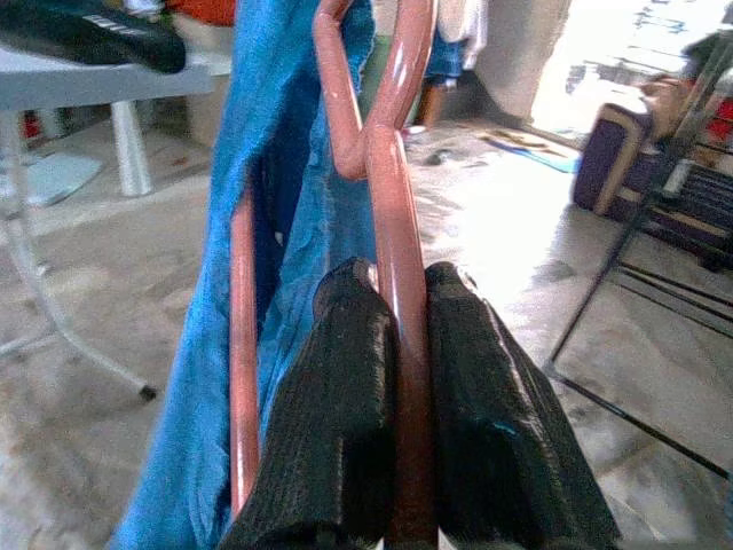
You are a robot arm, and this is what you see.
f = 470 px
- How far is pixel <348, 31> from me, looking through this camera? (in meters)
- 0.135 m
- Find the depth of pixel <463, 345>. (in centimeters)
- 6.6 cm
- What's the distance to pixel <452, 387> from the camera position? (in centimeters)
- 6.3 cm
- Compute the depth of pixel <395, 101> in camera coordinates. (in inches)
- 3.8 in
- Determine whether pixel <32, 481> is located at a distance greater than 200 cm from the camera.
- No
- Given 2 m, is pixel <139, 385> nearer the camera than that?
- Yes
